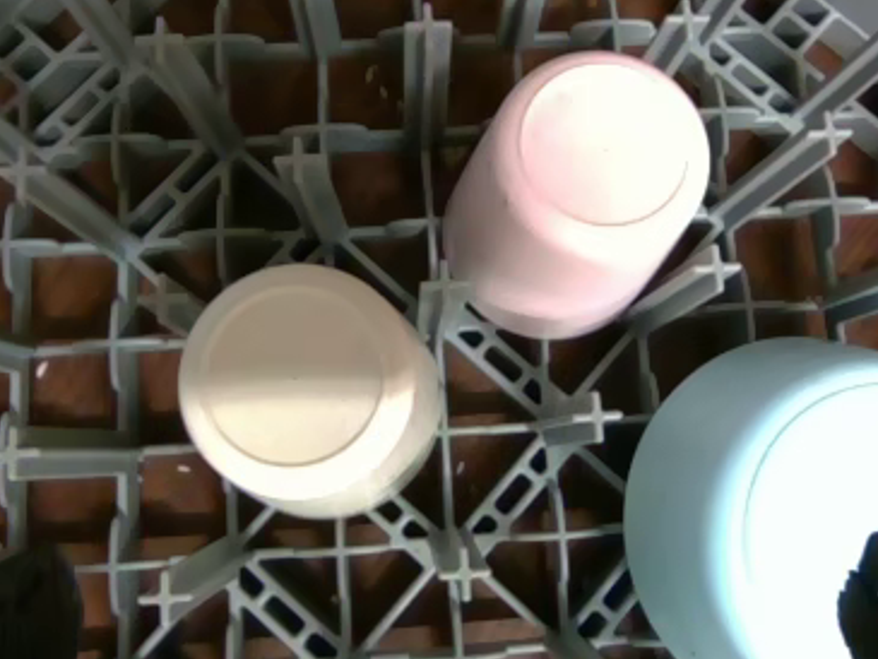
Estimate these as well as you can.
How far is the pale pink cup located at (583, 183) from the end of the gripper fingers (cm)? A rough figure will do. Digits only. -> 13
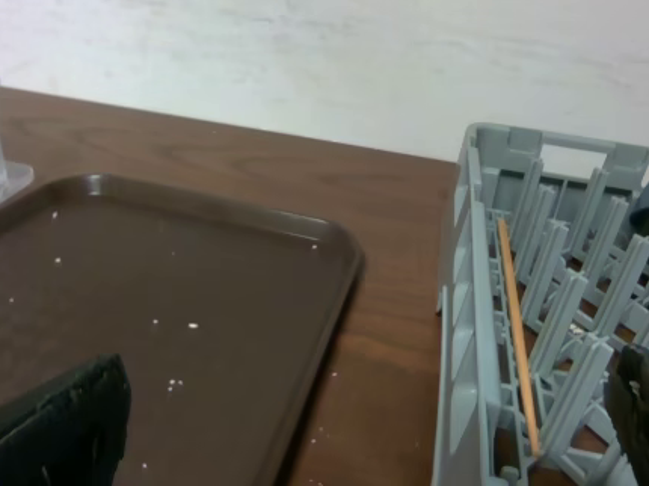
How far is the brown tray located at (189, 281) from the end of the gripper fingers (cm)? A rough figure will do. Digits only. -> 30
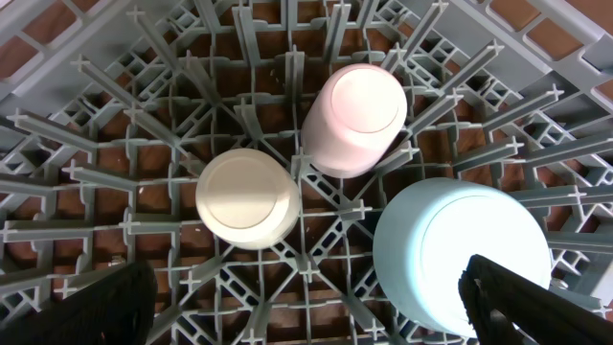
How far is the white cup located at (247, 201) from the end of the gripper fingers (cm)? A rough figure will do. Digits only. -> 10
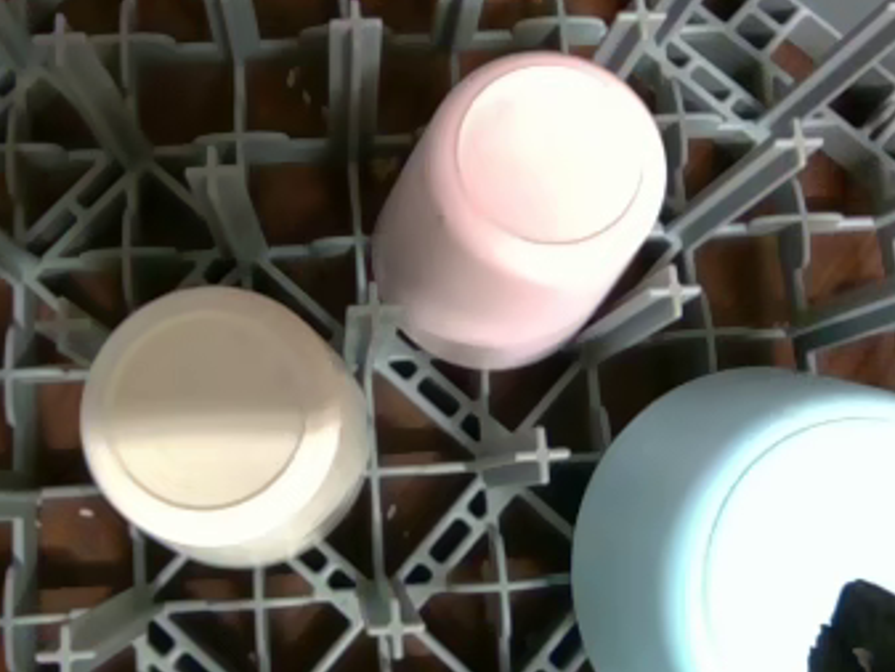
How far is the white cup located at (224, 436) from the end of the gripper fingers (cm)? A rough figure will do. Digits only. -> 10
